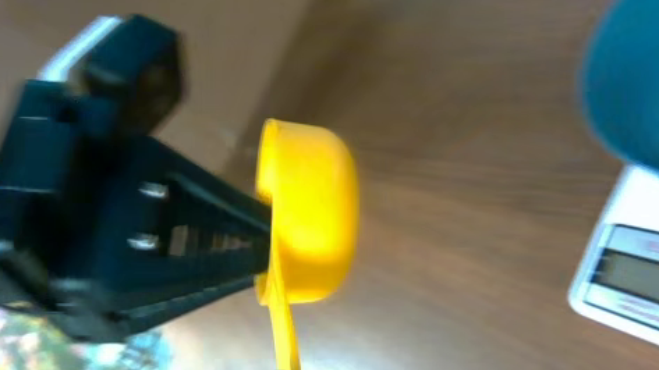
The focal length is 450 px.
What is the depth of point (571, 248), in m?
0.329
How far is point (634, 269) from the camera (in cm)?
27.6
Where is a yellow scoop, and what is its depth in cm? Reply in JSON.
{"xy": [307, 177], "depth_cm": 16.8}
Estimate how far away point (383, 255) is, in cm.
47.5
